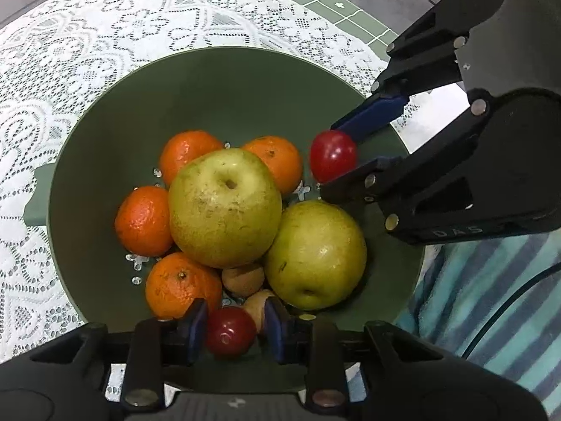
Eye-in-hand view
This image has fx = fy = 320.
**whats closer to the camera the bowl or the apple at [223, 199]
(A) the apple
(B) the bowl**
A

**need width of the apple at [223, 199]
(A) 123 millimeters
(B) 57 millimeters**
B

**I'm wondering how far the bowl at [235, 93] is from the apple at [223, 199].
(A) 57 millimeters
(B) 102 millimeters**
B

